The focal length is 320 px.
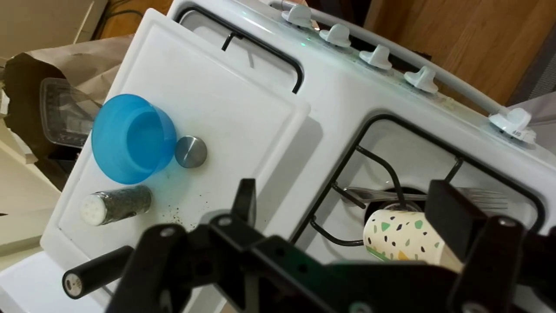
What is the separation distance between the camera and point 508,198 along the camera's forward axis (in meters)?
0.383

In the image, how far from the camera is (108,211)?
15.40 inches

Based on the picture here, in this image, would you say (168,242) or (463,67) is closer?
(168,242)

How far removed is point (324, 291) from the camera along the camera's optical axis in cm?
7.3

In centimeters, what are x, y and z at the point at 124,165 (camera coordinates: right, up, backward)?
(-22.7, -1.1, -46.7)

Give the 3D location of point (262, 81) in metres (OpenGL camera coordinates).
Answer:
(-0.023, 0.100, -0.421)

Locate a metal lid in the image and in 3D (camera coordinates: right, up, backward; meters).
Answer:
(191, 151), at (-0.122, 0.008, -0.437)

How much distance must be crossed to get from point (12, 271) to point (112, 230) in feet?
0.599

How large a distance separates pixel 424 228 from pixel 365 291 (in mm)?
282

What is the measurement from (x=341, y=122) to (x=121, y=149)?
1.068 ft

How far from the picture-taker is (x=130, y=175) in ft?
1.481

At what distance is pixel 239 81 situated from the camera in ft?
1.404

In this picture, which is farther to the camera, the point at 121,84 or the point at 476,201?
the point at 121,84

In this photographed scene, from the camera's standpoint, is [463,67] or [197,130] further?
[463,67]

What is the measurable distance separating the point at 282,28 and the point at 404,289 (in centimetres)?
43.7

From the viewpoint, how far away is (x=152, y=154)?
0.468m

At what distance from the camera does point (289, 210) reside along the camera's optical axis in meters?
0.455

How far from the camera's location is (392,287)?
86 mm
